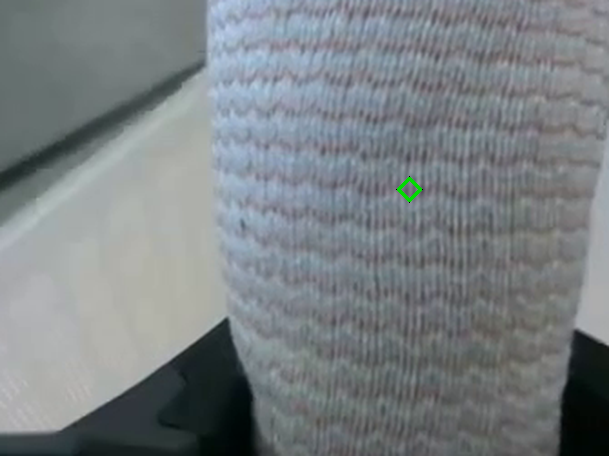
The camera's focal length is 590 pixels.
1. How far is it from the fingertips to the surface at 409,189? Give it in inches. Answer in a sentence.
The surface at 409,189 sits 2.2 inches from the gripper's fingertips.
